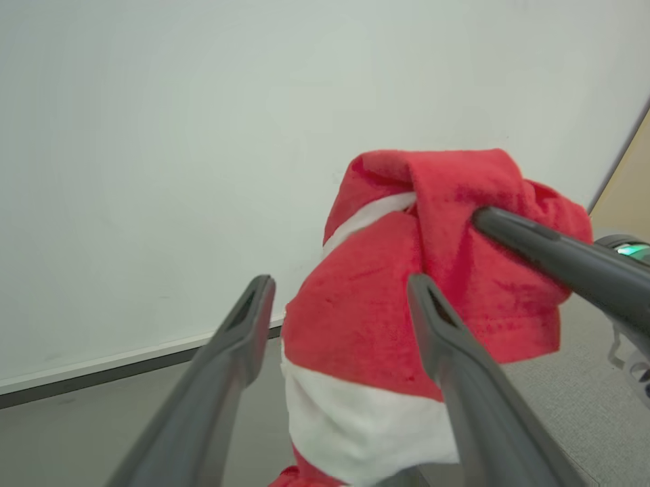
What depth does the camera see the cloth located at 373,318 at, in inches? Somewhere near 5.3 in.
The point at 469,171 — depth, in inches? The camera is 5.5 in from the point at 469,171.
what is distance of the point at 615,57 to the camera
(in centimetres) Looks like 102.8 cm.
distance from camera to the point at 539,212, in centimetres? The point at 539,212 sits about 13.7 cm away.
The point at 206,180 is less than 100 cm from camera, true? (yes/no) Yes.
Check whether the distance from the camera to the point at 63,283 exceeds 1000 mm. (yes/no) No.
